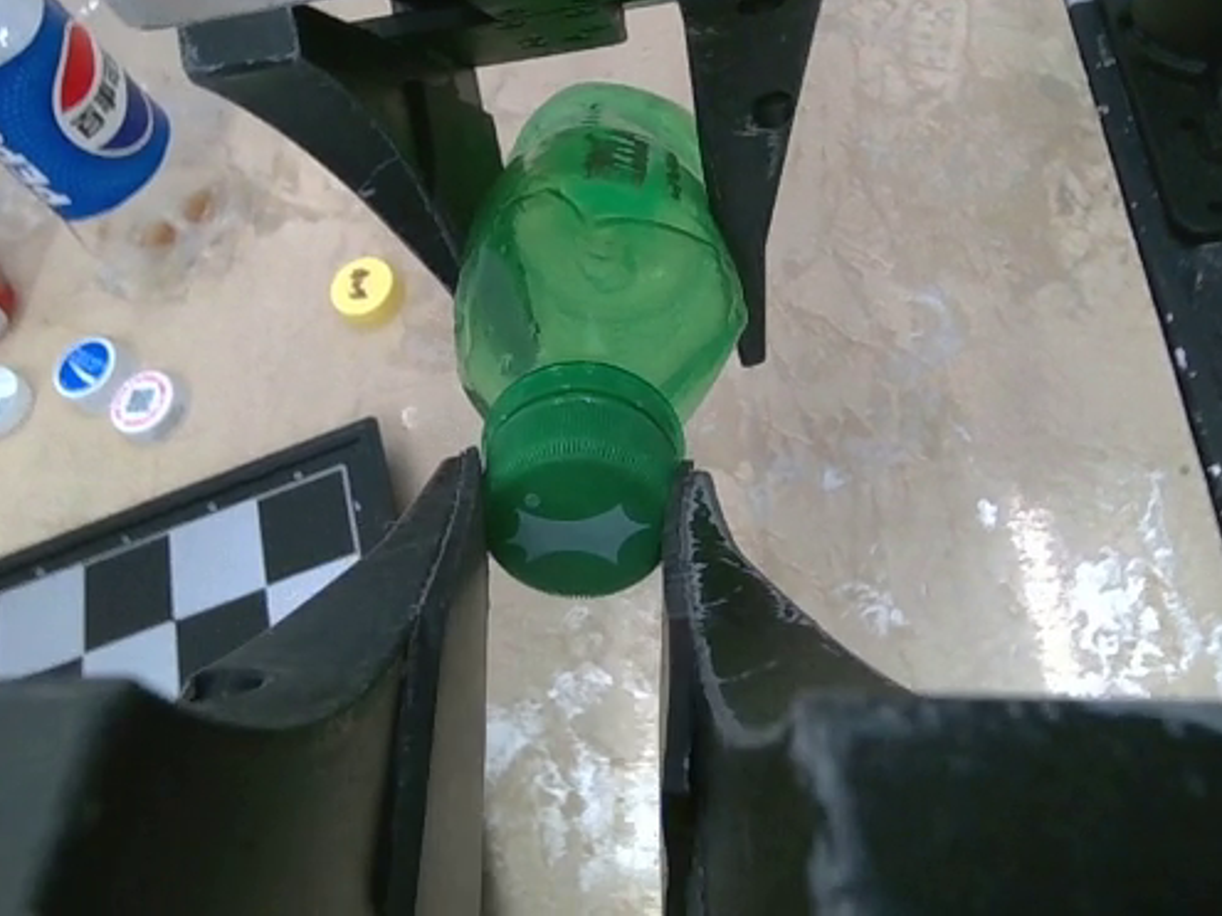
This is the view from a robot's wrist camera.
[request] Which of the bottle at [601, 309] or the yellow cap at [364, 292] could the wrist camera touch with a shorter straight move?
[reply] the bottle
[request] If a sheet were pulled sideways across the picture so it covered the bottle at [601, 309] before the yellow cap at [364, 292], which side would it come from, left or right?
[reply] right
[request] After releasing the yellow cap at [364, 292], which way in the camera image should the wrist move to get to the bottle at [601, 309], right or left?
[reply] right
